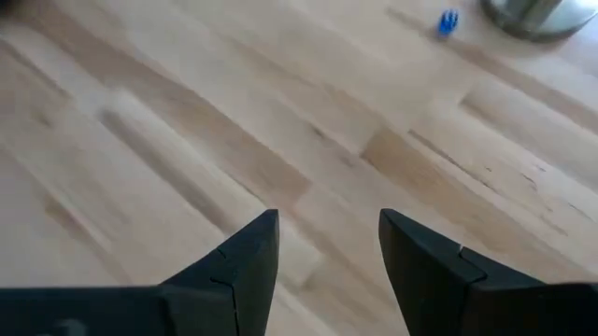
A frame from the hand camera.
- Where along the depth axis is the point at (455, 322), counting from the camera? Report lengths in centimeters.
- It's roughly 6.2 cm from the lens.
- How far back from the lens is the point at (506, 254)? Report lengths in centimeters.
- Roughly 25.0 cm.
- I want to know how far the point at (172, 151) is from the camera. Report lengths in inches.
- It's 12.5 in away.
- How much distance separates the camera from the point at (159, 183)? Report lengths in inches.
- 12.2 in, roughly.
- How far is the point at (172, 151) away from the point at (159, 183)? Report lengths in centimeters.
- That's roughly 3.5 cm.
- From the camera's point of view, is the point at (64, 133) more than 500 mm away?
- No
